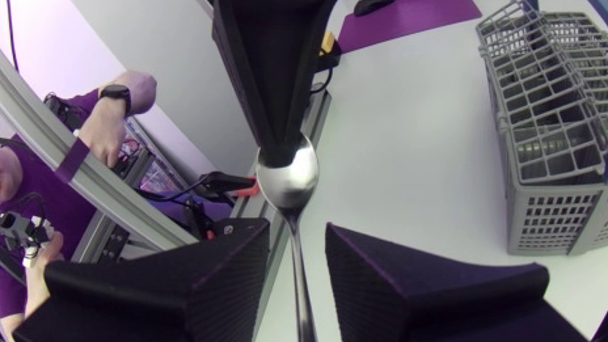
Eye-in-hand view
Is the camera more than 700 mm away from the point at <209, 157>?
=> Yes.
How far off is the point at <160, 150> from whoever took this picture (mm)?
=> 1515 mm.
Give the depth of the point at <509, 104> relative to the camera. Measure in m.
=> 0.188 m.
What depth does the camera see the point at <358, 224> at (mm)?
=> 337 mm.
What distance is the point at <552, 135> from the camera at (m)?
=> 0.147 m.
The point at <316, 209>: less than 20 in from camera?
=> Yes.
